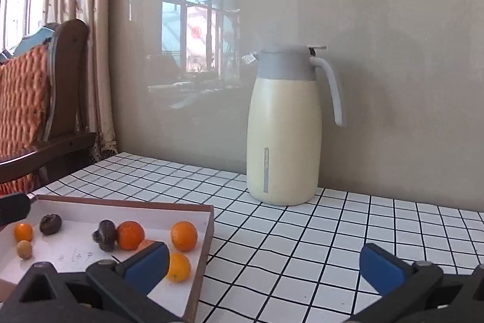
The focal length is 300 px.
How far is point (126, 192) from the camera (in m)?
0.55
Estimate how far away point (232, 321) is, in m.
0.28
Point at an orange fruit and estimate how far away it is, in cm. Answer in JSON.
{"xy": [183, 232], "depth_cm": 37.0}
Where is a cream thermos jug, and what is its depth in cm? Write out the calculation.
Position in the image: (284, 114)
Opposite edges: (286, 205), (304, 46)
Size in pixels = sqrt((304 - 286)**2 + (205 - 46)**2) = 160 px
Physical size ~ 26.9 cm
Distance from the camera = focal length * physical size / size in pixels = 300 * 26.9 / 160 = 50.4 cm
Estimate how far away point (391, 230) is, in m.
0.44
